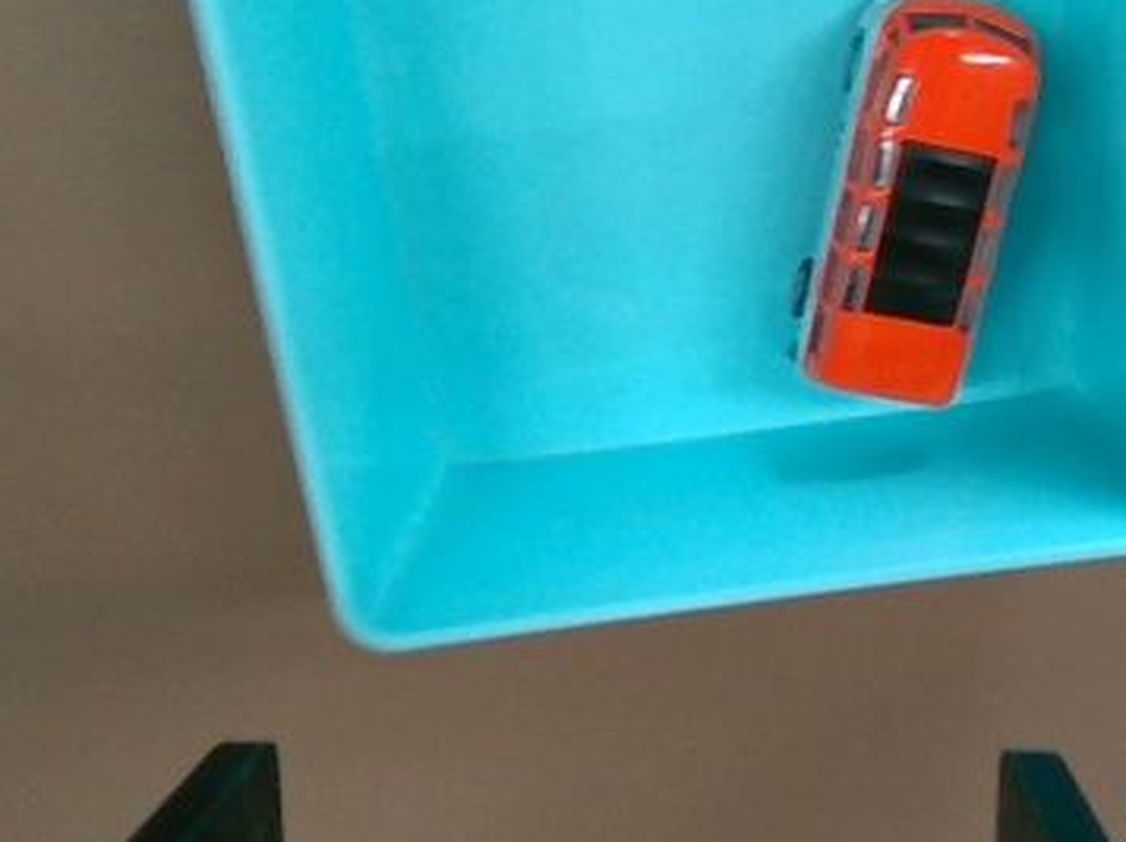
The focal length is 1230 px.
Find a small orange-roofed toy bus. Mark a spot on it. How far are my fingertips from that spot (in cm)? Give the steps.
Where the fingertips would meet: at (649, 777), depth: about 16.4 cm
Small orange-roofed toy bus: at (944, 67), depth: about 33.4 cm
Forward = object depth - fingertip depth = 33.4 - 16.4 = 17.0 cm
Right of the fingertips: about 7.0 cm
Down from the fingertips: about -13.2 cm
Distance = sqrt(forward^2 + right^2 + down^2) = sqrt(17.0^2 + 7.0^2 + (-13.2)^2) = 22.6 cm
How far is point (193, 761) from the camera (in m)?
0.44
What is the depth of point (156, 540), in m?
0.41
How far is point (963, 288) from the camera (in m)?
0.35
